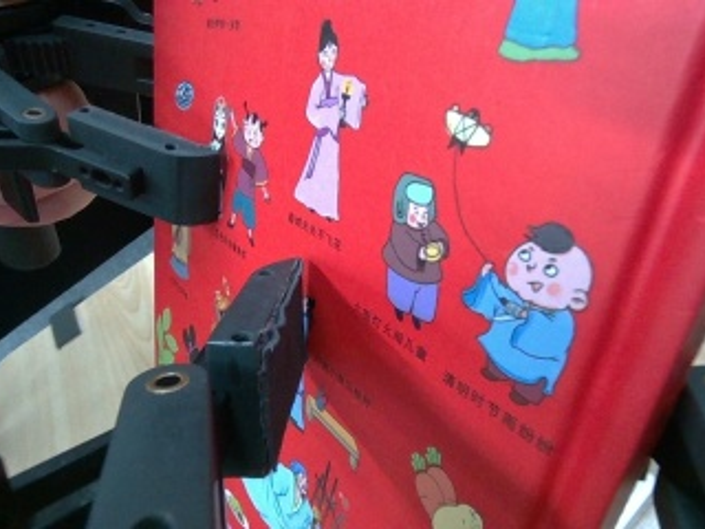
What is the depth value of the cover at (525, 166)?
55 mm
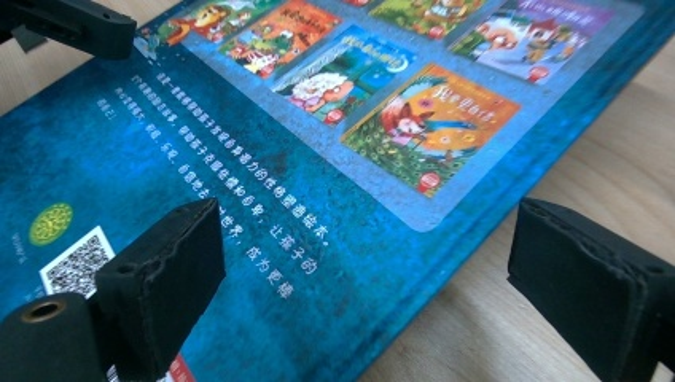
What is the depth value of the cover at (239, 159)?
148 mm
